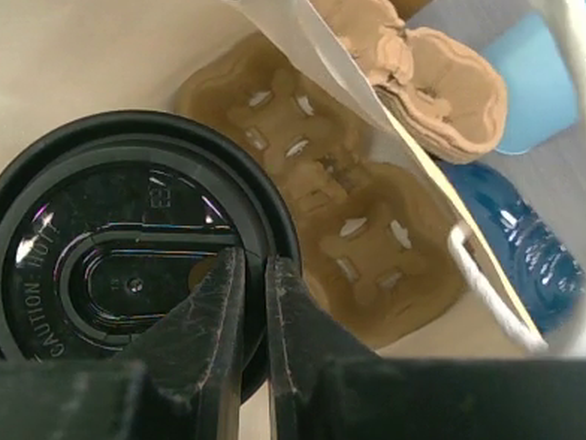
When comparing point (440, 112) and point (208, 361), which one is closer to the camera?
point (208, 361)

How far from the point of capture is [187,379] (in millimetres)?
72

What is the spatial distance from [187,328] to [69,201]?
0.07 m

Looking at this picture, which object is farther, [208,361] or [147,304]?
[147,304]

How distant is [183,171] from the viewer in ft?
0.47

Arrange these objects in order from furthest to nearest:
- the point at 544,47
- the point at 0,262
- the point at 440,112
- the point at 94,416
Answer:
the point at 440,112 > the point at 544,47 > the point at 0,262 > the point at 94,416

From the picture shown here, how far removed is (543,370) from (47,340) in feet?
0.45

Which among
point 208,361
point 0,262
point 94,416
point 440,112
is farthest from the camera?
point 440,112

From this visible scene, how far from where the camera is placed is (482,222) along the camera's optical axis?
502 millimetres

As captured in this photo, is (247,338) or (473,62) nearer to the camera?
(247,338)

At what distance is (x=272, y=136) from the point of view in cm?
38.4

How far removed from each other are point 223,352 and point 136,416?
0.05 m

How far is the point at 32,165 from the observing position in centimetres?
14.5

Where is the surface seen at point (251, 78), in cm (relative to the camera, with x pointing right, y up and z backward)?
(-2.7, 9.1, -37.4)

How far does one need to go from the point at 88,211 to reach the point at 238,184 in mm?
38

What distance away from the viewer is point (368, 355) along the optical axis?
87 mm

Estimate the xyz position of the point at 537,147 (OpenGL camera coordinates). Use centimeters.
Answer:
(24.4, 7.3, -59.5)

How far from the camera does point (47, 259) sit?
14.4cm

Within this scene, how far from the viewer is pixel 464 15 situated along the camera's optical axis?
24.29 inches

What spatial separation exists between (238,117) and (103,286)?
0.25m

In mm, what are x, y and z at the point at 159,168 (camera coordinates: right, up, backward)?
(-34, 13, -145)

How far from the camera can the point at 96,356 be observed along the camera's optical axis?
14.5 centimetres

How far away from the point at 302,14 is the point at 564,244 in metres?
0.48
